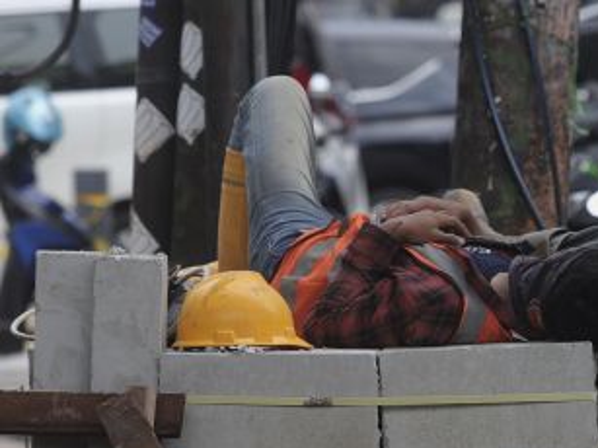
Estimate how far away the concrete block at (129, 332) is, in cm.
1058.6
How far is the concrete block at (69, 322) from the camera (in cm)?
1072.7
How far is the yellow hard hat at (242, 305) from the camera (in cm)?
1095.3
